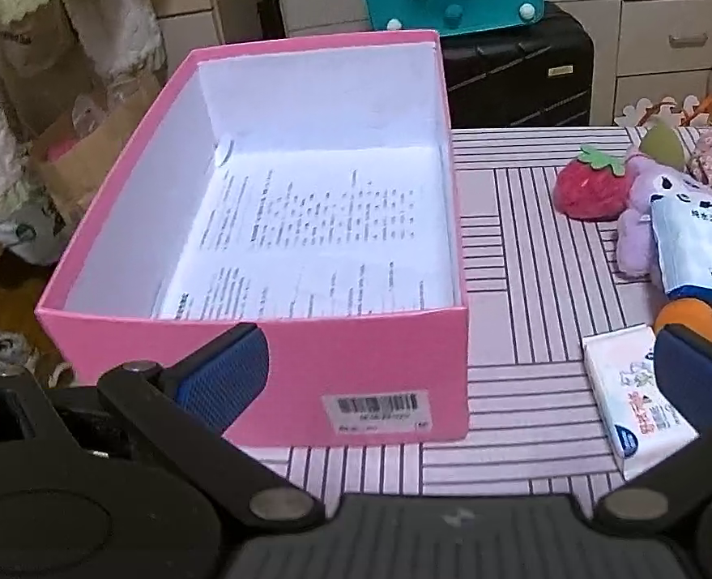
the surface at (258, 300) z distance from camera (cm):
40.2
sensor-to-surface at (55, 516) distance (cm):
5.7
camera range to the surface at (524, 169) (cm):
47.0
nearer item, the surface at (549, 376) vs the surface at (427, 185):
surface at (549, 376)
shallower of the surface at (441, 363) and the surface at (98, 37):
surface at (441, 363)
